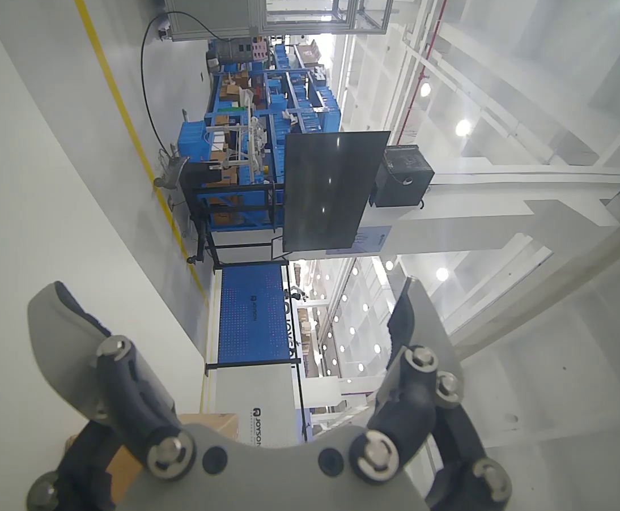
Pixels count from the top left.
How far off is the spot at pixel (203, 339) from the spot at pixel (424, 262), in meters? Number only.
4.18
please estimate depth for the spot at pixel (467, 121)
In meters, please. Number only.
4.51
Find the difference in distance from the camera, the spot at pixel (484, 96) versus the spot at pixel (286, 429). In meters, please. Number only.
1.52
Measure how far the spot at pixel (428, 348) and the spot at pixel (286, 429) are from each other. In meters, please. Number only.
3.24
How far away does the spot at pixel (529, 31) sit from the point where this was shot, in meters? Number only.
3.76
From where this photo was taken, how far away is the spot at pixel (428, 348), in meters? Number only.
0.09
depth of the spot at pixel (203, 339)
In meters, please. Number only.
3.05
